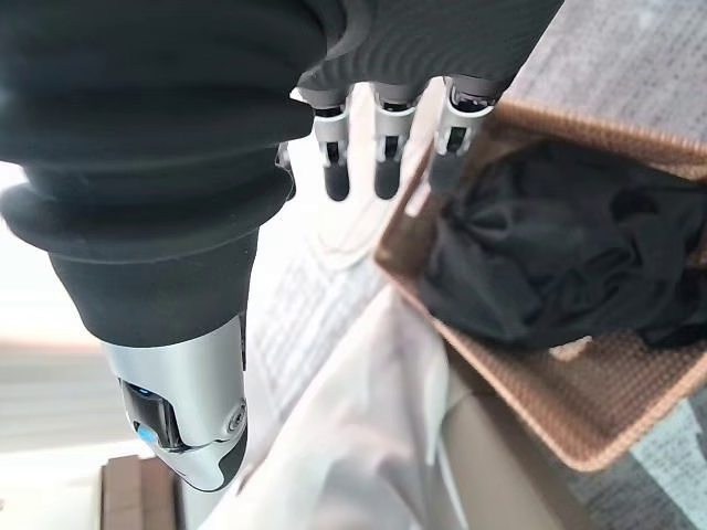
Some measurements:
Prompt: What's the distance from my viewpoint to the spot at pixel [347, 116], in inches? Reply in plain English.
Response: It's roughly 4.7 inches from the lens.

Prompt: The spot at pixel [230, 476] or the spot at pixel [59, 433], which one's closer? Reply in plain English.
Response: That's the spot at pixel [230, 476].

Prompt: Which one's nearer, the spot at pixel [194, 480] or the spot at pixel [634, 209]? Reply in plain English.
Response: The spot at pixel [194, 480] is in front.

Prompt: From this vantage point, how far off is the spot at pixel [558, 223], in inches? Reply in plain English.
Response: Roughly 14.5 inches from the viewpoint.

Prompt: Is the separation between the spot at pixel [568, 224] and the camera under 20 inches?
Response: yes

